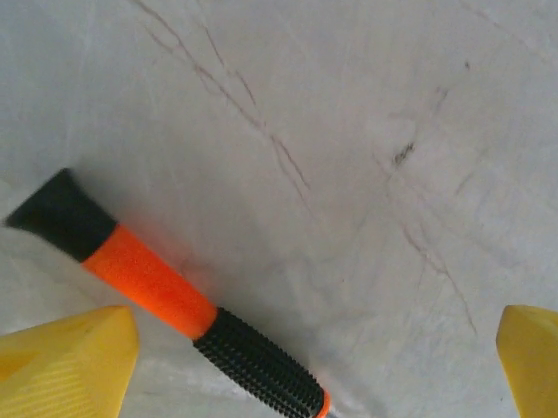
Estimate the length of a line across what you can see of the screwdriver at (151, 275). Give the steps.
Actual span ~ 9.7 cm
Edges: (33, 194), (330, 399)
Span in pixels = sqrt((330 - 33)**2 + (399 - 194)**2) = 361 px
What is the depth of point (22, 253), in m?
0.090
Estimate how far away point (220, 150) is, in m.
0.095
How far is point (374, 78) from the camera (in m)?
0.100
